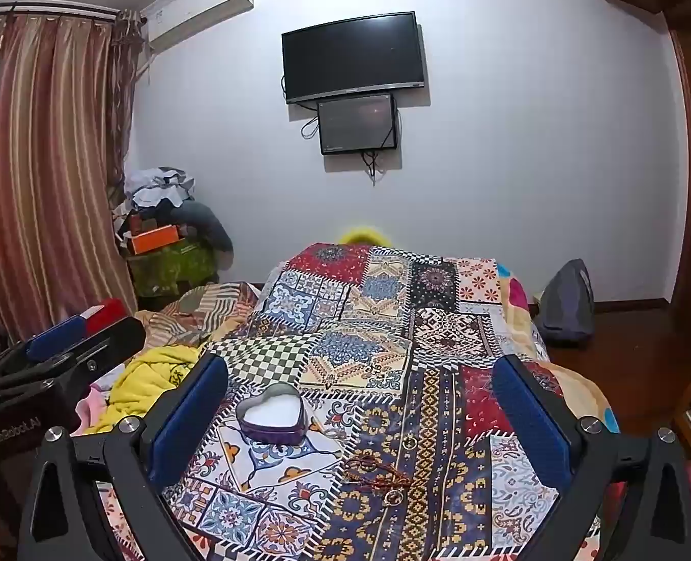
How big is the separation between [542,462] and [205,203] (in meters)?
2.128

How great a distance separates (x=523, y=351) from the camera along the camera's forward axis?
2.042ft

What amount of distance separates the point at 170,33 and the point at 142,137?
0.811m

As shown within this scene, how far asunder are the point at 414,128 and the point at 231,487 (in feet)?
5.197

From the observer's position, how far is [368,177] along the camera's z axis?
62.25 inches

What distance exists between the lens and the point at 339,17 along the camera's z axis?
1261 millimetres

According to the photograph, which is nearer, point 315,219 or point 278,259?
point 315,219

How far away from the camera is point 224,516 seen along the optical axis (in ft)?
0.856

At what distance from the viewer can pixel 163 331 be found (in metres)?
0.991

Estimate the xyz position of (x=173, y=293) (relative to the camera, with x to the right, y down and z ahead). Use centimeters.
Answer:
(-97.4, 7.8, 159.3)

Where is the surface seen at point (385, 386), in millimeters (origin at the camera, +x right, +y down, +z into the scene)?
(59, 159, 449)

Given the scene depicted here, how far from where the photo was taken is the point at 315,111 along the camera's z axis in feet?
4.952

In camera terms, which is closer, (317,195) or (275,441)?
(275,441)

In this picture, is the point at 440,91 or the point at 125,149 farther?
the point at 125,149

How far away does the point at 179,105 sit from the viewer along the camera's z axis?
65.72 inches

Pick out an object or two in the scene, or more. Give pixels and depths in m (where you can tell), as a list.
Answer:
- bead string (375,476)
- quilt (367,290): 0.899 m
- dark bag (568,305): 1.262 m
- tin (271,420): 0.398 m

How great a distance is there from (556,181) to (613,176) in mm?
399

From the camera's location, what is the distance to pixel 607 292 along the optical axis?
143.8 cm
